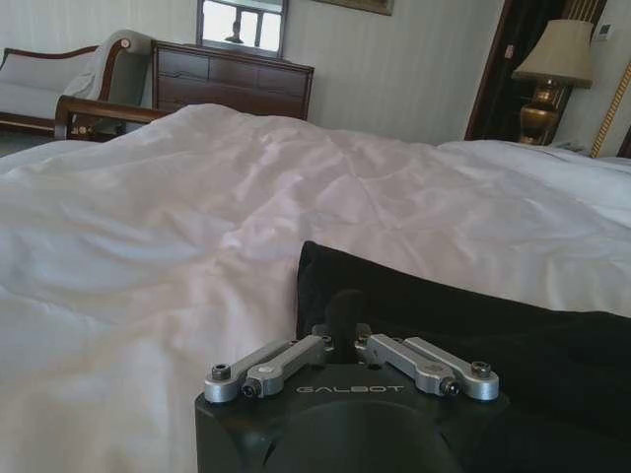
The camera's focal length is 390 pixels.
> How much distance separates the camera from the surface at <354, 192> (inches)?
Approx. 24.8 inches
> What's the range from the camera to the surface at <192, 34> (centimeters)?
Approx. 312.1 centimeters
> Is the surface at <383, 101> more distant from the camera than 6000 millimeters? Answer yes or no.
No
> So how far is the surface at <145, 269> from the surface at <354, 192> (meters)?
Approx. 0.371 meters
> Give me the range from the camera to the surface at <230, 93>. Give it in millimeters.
Approx. 2875 millimeters
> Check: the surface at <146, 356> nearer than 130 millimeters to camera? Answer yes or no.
No
